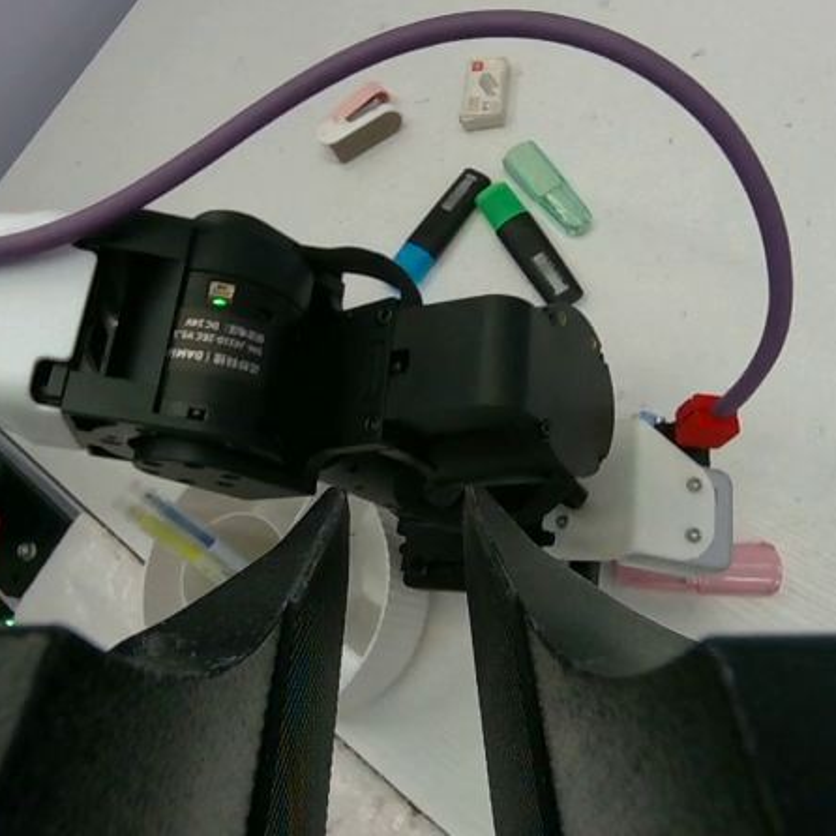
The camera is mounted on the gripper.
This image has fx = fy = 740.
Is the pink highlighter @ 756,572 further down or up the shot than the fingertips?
The pink highlighter @ 756,572 is further down in the shot.
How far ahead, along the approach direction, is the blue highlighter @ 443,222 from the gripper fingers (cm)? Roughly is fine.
About 35 cm, forward only.
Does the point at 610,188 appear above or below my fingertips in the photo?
In the photo, the point at 610,188 is above the fingertips.
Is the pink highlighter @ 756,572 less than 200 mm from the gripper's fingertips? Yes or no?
No
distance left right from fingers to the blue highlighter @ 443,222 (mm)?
Approximately 22 mm right.
